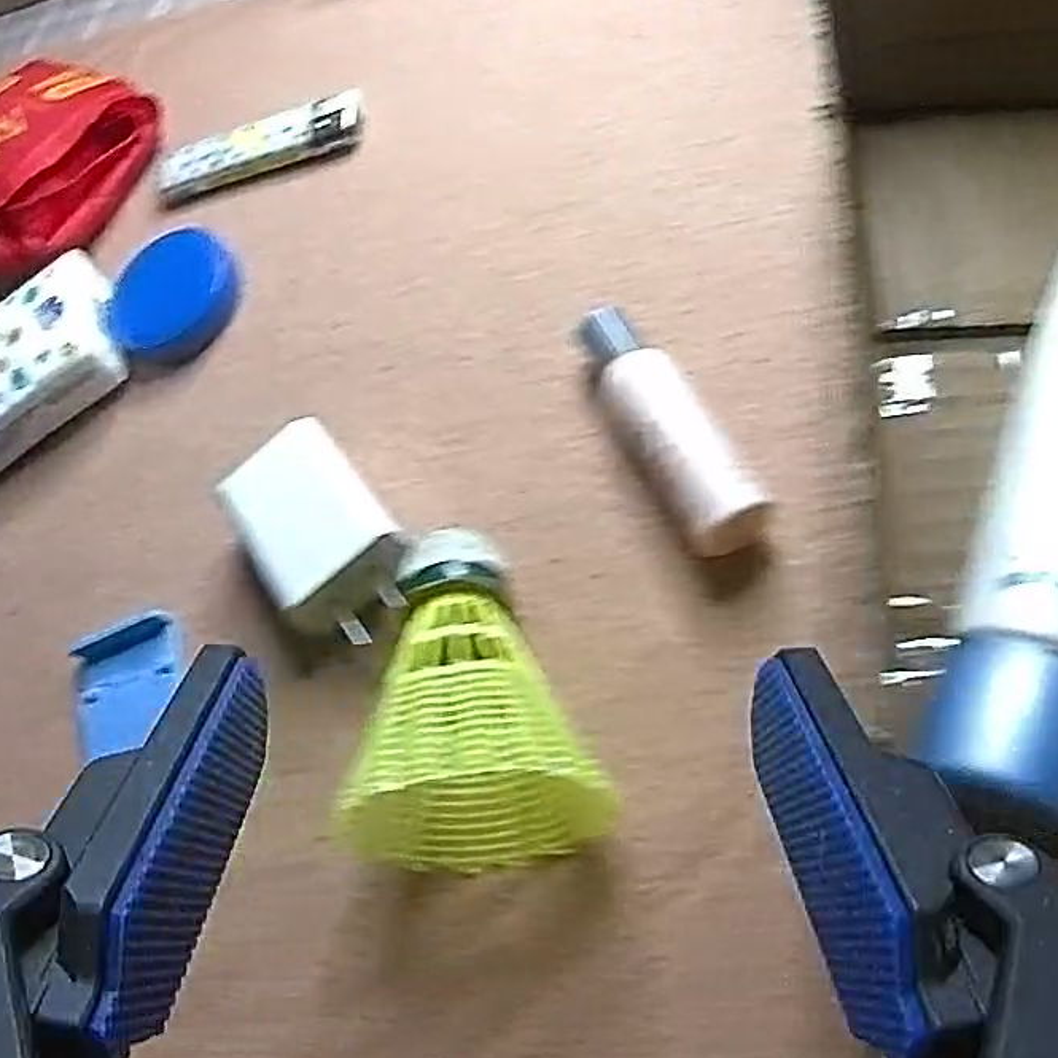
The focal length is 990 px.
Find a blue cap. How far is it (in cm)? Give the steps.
Position in the image: (177, 298)
Endpoints: (122, 350), (224, 247)
Apparent span = √((224 - 122)² + (350 - 247)²) = 145 px
Actual span ≈ 4.6 cm
Depth = focal length × actual span / apparent span = 990 × 4.6 / 145 = 31.4 cm
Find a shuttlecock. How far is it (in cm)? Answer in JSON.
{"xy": [478, 726], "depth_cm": 17.1}
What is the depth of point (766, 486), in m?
0.220
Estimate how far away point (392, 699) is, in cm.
18.7
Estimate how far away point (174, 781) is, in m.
0.082
